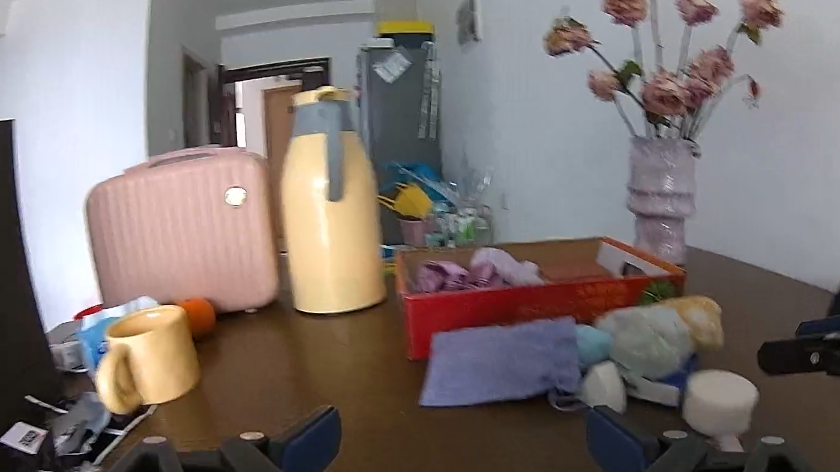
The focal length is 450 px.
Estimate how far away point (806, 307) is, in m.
0.535
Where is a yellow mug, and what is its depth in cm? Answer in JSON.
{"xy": [150, 363], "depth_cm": 34.8}
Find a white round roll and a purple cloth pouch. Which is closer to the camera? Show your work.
White round roll: at (719, 399), depth ≈ 29.2 cm
Purple cloth pouch: at (498, 360), depth ≈ 37.5 cm
Comparison: 29.2 < 37.5
Answer: white round roll
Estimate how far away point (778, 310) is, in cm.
53.0
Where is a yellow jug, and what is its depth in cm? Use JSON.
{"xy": [334, 206], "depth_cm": 55.0}
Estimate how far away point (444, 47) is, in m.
2.668
